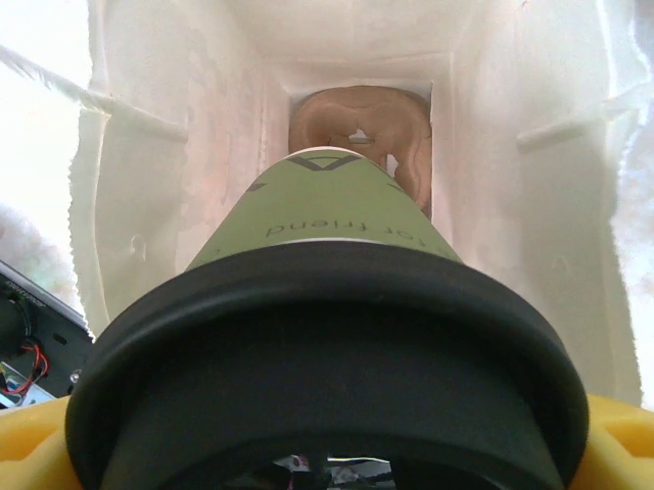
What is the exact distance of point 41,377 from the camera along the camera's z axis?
1.288 ft

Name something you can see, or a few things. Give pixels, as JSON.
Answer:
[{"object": "brown pastry", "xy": [358, 127]}, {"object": "cup", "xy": [327, 226]}]

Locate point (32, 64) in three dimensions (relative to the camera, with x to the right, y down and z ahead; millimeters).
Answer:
(-276, -173, 372)

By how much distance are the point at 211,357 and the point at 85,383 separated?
0.023 metres

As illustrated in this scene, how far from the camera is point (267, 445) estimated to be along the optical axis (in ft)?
0.153

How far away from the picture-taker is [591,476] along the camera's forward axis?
76 millimetres

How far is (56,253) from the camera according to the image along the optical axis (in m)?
0.386

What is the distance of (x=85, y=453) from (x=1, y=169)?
430mm

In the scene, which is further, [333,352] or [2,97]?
[2,97]

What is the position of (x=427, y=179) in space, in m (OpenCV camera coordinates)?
(0.075, -0.052, 0.300)

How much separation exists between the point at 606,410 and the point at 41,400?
1.592 feet

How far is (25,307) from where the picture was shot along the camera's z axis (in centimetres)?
38.1

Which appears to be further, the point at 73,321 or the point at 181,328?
the point at 73,321

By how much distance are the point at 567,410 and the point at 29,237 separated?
46.2 cm

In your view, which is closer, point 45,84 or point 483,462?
point 483,462

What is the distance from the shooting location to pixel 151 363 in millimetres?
61

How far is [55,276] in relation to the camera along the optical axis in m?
0.387

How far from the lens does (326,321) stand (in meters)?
0.054
